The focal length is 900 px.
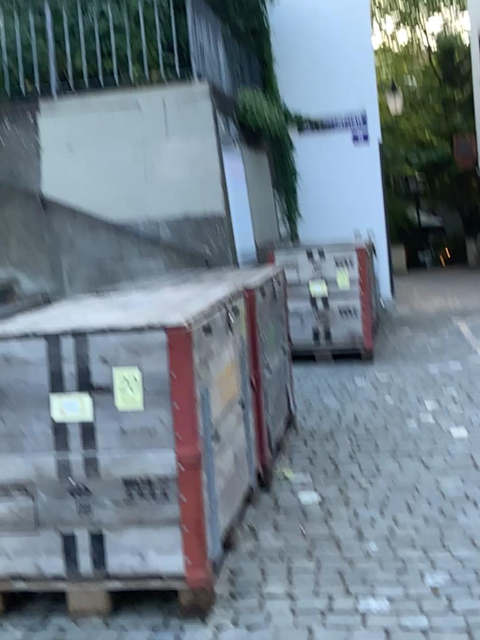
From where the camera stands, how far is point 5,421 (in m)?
3.01

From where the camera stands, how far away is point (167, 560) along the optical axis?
2967 millimetres

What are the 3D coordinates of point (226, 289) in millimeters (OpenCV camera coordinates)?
(-54, -127, 3749)

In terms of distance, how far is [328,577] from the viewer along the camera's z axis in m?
3.11

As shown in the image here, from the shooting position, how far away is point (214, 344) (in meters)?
3.52

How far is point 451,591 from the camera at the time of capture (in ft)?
9.69

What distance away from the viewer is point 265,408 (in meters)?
4.34

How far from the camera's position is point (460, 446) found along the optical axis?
4426 millimetres

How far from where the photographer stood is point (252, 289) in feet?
13.5

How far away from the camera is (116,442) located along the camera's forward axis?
9.67 feet

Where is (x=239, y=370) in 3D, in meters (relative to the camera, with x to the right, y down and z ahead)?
(0.00, 0.21, 3.86)
